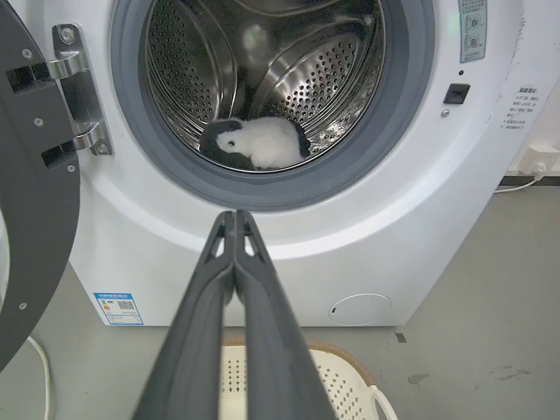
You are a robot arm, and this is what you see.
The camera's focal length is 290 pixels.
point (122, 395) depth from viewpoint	467 mm.
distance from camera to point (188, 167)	382 mm.
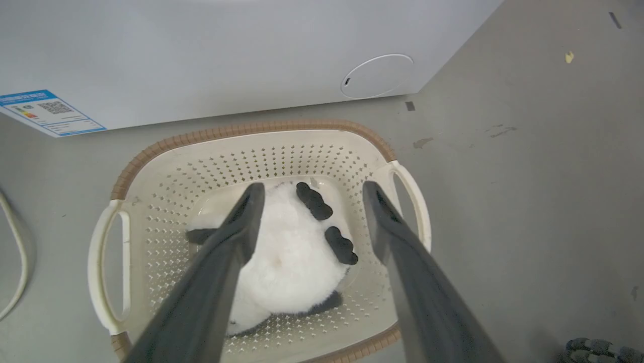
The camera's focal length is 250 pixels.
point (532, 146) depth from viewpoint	528 mm.
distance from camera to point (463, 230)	450 mm.
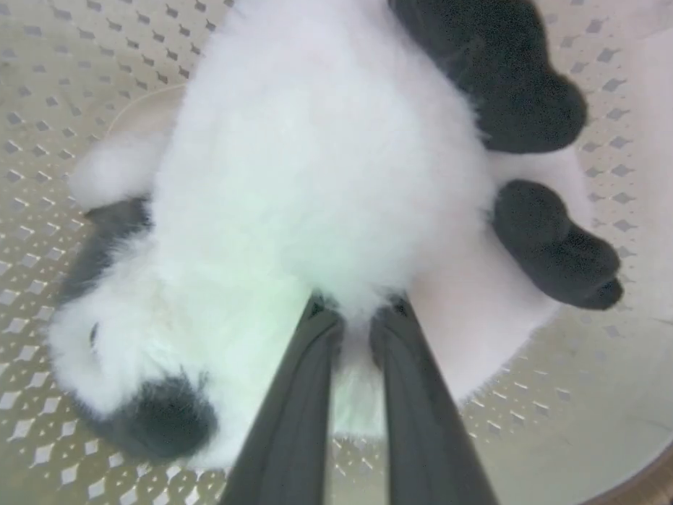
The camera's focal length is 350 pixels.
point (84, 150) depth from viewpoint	214 mm.
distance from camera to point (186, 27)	207 mm.
